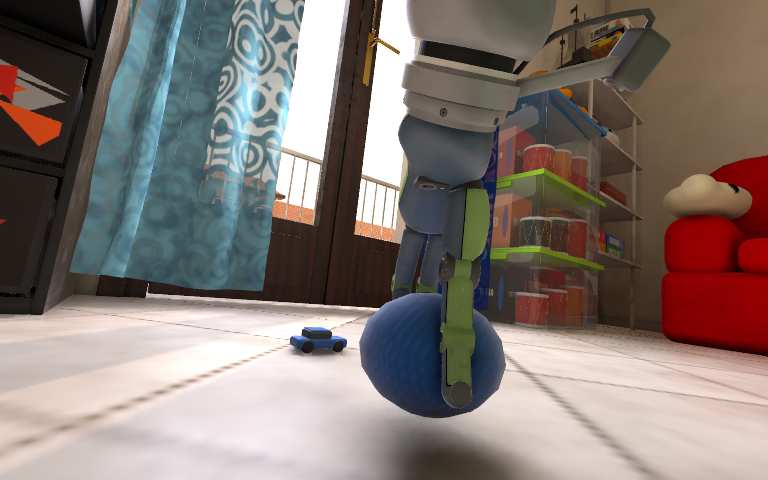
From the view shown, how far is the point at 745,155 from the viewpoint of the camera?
6.764 ft

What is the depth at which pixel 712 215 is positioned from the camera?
1.40 m

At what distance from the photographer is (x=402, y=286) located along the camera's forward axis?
0.982ft

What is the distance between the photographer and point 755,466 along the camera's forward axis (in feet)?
0.78

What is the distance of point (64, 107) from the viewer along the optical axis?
0.52 metres

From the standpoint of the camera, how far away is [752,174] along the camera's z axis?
161.5 centimetres

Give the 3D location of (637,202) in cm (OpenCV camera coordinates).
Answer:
(183.6, -27.2, 246.5)

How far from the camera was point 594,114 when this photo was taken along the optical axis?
233.9 centimetres

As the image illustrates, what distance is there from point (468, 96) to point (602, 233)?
2209mm

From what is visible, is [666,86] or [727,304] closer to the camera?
[727,304]

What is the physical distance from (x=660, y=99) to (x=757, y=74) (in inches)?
18.69

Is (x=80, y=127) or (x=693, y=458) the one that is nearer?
(x=693, y=458)

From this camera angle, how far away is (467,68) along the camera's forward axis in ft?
0.53

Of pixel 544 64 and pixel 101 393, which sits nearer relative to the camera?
pixel 101 393

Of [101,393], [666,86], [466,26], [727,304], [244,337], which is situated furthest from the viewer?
[666,86]

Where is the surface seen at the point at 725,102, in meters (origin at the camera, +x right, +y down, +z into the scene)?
(2.183, -0.879, 2.176)

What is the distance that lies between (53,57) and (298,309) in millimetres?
755

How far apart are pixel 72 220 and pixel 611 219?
109.03 inches

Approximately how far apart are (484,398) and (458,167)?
0.14 metres

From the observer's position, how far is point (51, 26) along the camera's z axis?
0.52m

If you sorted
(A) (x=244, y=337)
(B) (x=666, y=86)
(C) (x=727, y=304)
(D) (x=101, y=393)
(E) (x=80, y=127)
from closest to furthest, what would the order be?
(D) (x=101, y=393) → (A) (x=244, y=337) → (E) (x=80, y=127) → (C) (x=727, y=304) → (B) (x=666, y=86)

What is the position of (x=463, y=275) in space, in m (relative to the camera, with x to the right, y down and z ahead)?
(0.047, 0.021, 0.200)

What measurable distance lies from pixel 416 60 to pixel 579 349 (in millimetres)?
849
